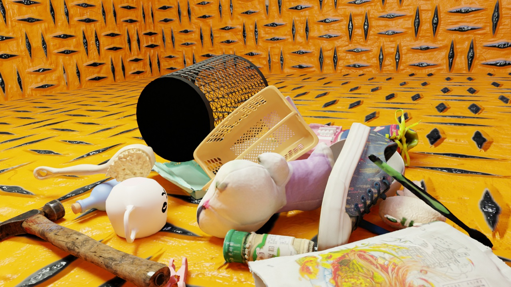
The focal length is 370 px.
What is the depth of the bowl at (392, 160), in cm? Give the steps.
Opposite edges: (336, 142), (401, 187)
True span across the view: about 13.3 cm
Span in pixels = sqrt((401 - 336)^2 + (187 - 142)^2) = 79 px
Distance = focal length * true span / span in pixels = 370 * 13.3 / 79 = 62.3 cm
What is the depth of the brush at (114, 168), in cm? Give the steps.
Opposite edges: (34, 177), (155, 158)
True span across the view: about 21.5 cm
Span in pixels = sqrt((155 - 34)^2 + (177 - 158)^2) = 122 px
Distance = focal length * true span / span in pixels = 370 * 21.5 / 122 = 65.2 cm
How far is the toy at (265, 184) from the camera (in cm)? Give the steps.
Opposite edges: (197, 206), (330, 174)
True span across the view: about 19.7 cm
Span in pixels = sqrt((330 - 197)^2 + (206 - 174)^2) = 137 px
Distance = focal length * true span / span in pixels = 370 * 19.7 / 137 = 53.2 cm
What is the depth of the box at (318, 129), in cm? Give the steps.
Opposite edges: (288, 95), (300, 160)
True span across the view: about 14.2 cm
Span in pixels = sqrt((300 - 288)^2 + (160 - 95)^2) = 66 px
Distance = focal length * true span / span in pixels = 370 * 14.2 / 66 = 79.6 cm
